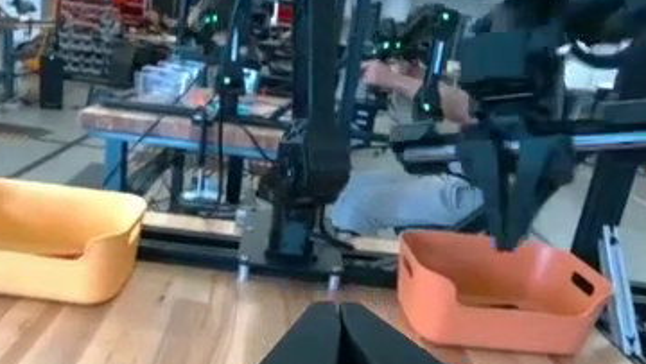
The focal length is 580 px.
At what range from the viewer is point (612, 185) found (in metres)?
0.69

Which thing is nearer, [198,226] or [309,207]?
[309,207]

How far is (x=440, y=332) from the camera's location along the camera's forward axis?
1.862ft

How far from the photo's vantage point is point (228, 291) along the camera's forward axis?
0.63 metres

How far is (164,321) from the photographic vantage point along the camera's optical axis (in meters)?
0.54

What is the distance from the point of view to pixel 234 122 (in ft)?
5.75

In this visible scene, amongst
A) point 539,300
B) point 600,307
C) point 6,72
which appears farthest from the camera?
point 6,72

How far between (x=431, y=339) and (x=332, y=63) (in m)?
0.30

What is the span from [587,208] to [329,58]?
1.171 ft

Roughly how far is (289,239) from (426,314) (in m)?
0.19

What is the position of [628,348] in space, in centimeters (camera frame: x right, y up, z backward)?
(32.7, -17.9, -62.4)

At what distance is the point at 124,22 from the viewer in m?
4.62

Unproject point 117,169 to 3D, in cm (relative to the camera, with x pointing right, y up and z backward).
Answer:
(-61.2, 3.7, -170.5)

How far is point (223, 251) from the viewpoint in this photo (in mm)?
693

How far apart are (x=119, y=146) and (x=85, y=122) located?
0.373ft

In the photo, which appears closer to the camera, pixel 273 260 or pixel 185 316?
pixel 185 316

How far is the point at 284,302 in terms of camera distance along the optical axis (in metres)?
0.62

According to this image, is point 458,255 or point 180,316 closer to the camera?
point 180,316

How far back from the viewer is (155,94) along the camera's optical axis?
1955 millimetres

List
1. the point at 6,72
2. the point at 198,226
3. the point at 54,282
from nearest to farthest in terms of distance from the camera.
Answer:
the point at 54,282 → the point at 198,226 → the point at 6,72

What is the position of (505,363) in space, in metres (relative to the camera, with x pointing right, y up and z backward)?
(0.177, -0.177, -0.564)

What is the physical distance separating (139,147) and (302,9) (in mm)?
1220

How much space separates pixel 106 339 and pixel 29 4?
471.8 cm
